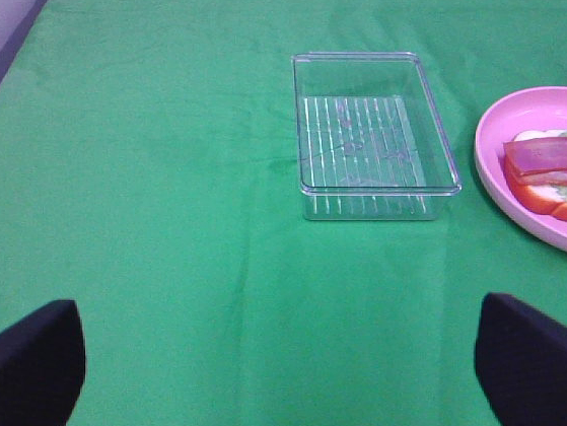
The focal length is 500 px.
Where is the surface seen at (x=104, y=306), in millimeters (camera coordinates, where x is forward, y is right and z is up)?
(389, -138, -72)

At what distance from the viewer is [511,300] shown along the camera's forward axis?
4.51 inches

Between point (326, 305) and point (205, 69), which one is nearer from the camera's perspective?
point (326, 305)

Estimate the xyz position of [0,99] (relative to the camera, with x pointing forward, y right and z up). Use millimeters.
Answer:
(530, -300, 120)

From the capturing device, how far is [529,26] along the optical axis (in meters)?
0.649

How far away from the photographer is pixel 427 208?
1.465 ft

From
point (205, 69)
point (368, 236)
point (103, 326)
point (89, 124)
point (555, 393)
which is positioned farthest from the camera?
point (205, 69)

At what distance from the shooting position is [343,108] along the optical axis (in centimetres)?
54.1

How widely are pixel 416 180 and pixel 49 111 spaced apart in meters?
0.382

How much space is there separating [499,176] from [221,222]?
0.264 meters

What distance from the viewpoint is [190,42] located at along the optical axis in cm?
60.8

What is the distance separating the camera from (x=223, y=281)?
1.332 feet

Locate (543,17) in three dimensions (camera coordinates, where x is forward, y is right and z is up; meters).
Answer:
(0.664, 0.343, 0.258)

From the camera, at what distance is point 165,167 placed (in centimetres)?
48.0

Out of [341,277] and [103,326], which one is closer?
[103,326]

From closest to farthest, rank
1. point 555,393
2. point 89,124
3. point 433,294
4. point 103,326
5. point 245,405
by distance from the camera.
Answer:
point 555,393 → point 245,405 → point 103,326 → point 433,294 → point 89,124

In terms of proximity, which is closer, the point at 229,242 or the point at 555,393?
the point at 555,393

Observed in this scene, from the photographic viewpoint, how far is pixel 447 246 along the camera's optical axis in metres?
0.434

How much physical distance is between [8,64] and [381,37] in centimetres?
45.4

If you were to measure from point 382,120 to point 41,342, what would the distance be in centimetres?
47.5

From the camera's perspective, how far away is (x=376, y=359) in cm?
37.1

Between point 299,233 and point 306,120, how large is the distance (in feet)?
0.488

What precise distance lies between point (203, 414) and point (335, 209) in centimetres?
19.8
